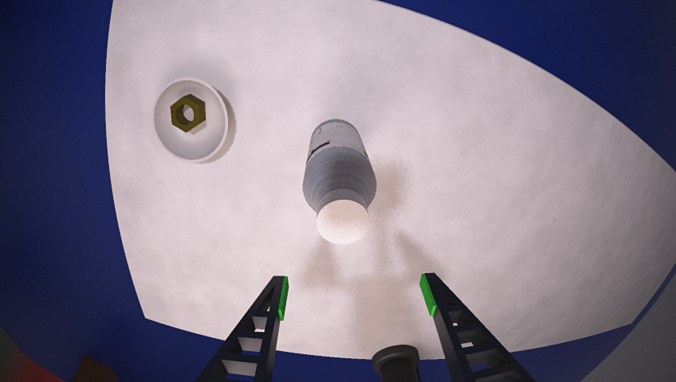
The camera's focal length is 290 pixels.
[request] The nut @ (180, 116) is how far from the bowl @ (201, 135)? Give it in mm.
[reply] 31 millimeters
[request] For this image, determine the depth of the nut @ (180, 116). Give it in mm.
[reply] 258 millimeters
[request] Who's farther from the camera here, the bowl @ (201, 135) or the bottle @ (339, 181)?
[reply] the bowl
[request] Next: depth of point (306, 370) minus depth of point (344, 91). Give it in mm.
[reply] 1302 millimeters
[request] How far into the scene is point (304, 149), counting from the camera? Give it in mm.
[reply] 294 millimeters
